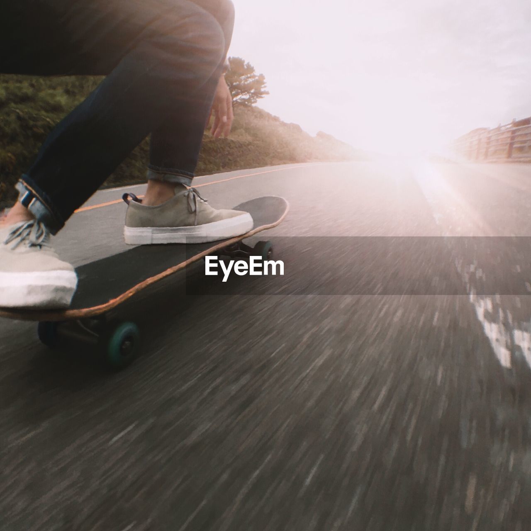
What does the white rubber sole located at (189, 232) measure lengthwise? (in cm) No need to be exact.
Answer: around 28 cm
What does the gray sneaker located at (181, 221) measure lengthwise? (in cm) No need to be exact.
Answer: around 28 cm
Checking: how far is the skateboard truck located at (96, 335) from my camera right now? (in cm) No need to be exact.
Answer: It's 119 cm away.
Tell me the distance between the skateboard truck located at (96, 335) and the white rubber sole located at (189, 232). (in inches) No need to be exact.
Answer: About 15 in.
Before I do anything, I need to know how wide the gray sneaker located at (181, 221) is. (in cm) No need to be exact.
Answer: About 11 cm.
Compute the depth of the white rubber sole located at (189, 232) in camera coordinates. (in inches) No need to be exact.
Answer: The depth is 58 in.
